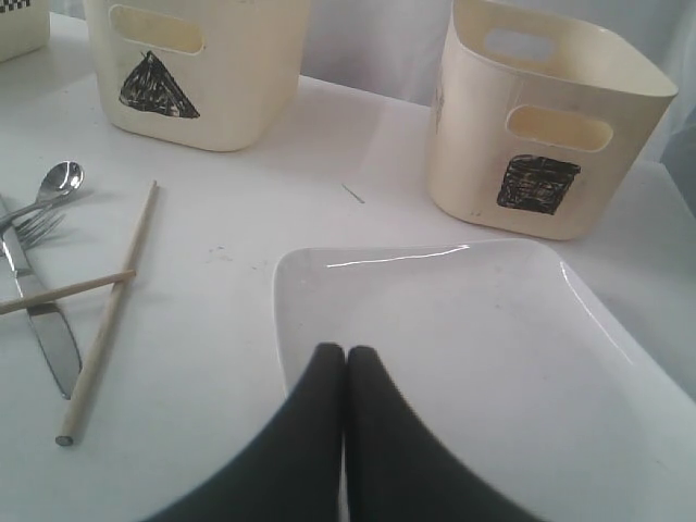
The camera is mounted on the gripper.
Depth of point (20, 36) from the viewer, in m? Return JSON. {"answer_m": 0.587}
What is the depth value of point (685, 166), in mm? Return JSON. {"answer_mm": 721}
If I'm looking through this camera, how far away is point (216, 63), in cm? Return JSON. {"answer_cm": 42.7}
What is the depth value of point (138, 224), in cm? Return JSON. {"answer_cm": 39.1}
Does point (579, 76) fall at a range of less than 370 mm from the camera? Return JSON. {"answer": false}
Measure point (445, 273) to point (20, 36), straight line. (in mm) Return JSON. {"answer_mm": 525}
